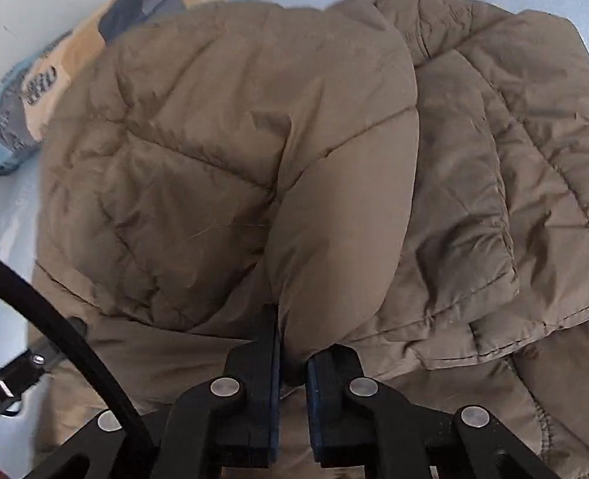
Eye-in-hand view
1. Is the surface at 492,213 less than 2.3 in out from the lens?
No.
2. Is the surface at 576,242 nearer than 2 in to the camera or not?
No.
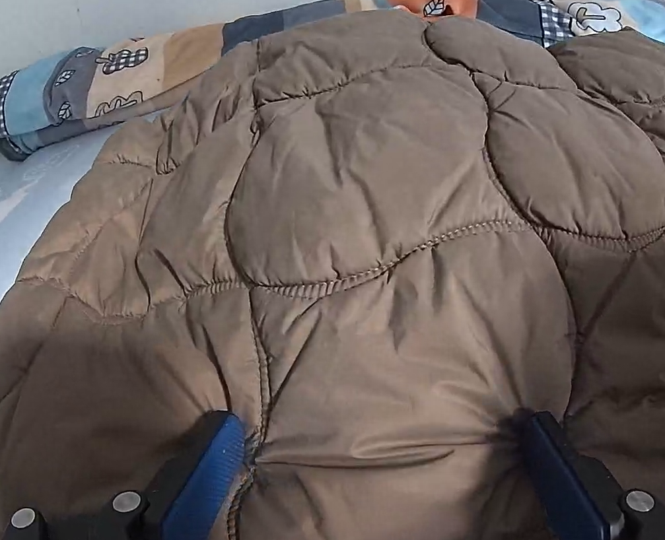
3. Is the surface at 113,261 less than 10 in out from the lens?
Yes.
4. Is the surface at 212,61 nearer than 10 in to the camera or not?
No.
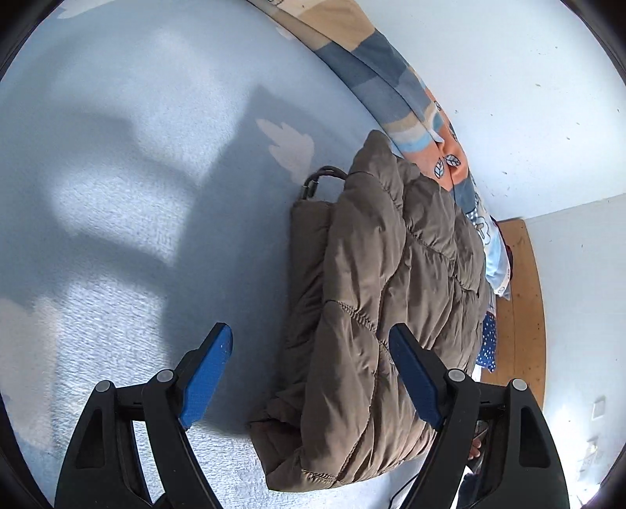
5. Is the surface at 488,174 less than 20 in out from the lens?
No.
6. Is the light blue cloud-print bed sheet located at 137,195 nearer than 10 in to the camera or not?
Yes.
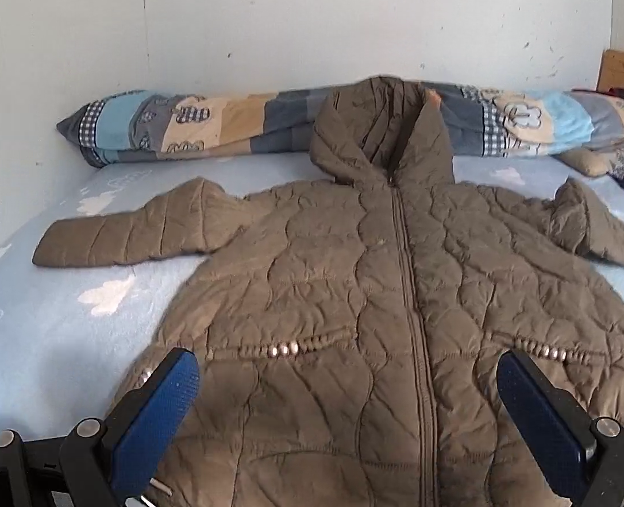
7. Is the rolled blanket located at 168,124 less than 20 in out from the lens?
No.
8. Is the surface at 226,173 nearer than 20 in to the camera or not?
No.
